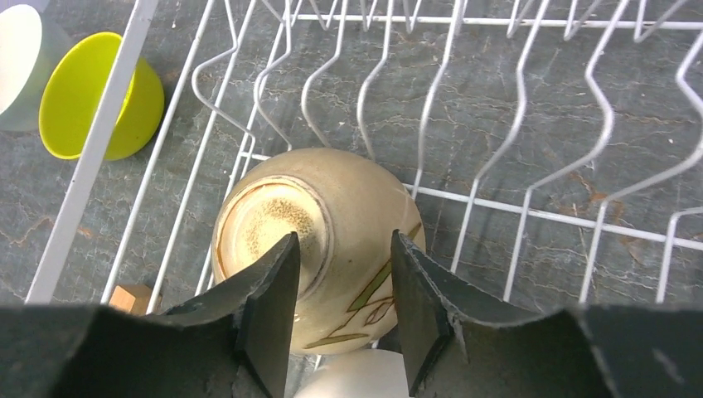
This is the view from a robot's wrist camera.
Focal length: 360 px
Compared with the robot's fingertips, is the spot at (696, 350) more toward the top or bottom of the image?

The spot at (696, 350) is nearer the bottom of the image than the robot's fingertips.

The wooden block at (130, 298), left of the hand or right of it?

The answer is left.

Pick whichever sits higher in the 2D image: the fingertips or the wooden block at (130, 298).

The fingertips are higher in the 2D image.

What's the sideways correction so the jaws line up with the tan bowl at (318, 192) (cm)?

Probably 1.2 cm left.

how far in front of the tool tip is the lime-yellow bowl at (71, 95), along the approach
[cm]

The lime-yellow bowl at (71, 95) is 19.9 cm ahead.

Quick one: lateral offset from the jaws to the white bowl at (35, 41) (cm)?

It comes to 27.6 cm left.

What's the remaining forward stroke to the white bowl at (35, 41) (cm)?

It's 22.5 cm.

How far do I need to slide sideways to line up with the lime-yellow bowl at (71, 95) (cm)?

Roughly 25.4 cm left.

